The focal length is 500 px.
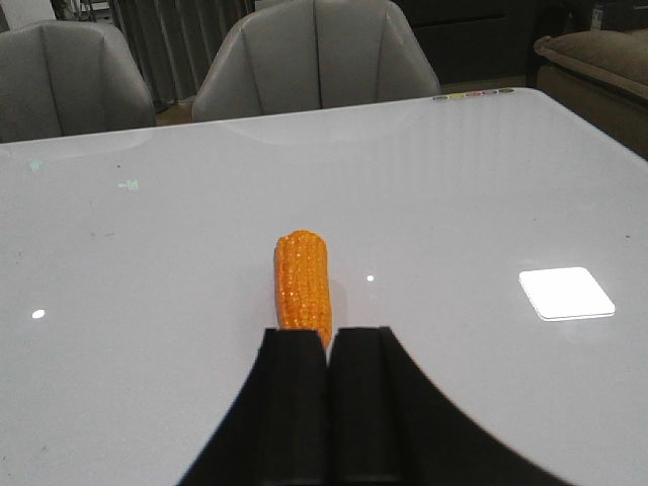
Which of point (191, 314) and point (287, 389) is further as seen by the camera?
point (191, 314)

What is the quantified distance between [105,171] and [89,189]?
0.06 metres

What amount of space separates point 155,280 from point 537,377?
0.33m

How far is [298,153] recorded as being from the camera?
71.2 cm

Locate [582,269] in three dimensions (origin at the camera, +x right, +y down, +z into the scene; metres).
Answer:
(0.215, 0.032, 0.413)

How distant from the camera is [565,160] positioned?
23.63 inches

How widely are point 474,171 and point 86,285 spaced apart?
1.442ft

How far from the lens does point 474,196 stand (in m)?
0.54

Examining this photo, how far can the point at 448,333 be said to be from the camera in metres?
0.36

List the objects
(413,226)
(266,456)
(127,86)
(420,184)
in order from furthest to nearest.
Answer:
1. (127,86)
2. (420,184)
3. (413,226)
4. (266,456)

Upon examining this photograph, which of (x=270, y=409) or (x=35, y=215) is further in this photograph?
(x=35, y=215)

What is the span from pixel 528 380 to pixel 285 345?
0.27 meters

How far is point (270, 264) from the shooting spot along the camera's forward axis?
1.526ft

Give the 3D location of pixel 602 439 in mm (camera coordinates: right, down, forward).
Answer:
(157, 116, 280)

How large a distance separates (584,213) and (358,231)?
0.723 ft

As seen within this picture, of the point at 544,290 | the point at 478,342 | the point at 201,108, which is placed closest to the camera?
the point at 478,342

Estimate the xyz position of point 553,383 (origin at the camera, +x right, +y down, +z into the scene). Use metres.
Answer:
(0.146, 0.096, 0.317)

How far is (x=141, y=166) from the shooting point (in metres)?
0.72

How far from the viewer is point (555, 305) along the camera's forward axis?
379mm

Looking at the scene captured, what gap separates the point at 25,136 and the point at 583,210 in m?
1.18

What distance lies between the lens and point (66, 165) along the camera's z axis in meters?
0.76

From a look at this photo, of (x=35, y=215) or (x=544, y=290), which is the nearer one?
(x=544, y=290)

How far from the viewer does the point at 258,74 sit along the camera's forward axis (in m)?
1.02
